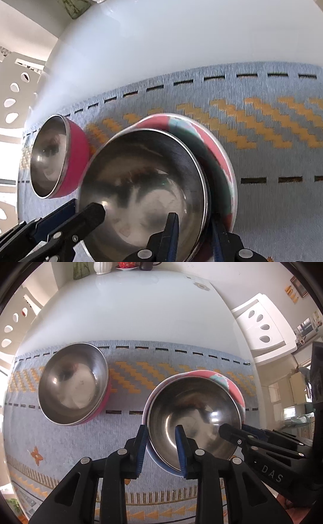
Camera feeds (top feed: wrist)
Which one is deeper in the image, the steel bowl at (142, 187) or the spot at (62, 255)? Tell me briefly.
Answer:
Farther: the steel bowl at (142, 187)
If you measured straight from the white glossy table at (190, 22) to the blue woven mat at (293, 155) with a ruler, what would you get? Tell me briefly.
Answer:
Close to 258 mm.
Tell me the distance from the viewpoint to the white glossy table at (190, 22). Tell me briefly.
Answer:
270 mm, roughly.
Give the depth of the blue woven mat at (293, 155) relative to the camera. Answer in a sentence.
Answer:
I'd say 144 mm.
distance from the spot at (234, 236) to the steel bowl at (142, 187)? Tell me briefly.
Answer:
Close to 98 mm.
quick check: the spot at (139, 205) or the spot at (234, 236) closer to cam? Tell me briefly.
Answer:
The spot at (234, 236).
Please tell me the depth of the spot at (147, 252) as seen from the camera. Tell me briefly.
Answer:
Depth: 70 mm.
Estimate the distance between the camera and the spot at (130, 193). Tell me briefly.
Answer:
160 mm.
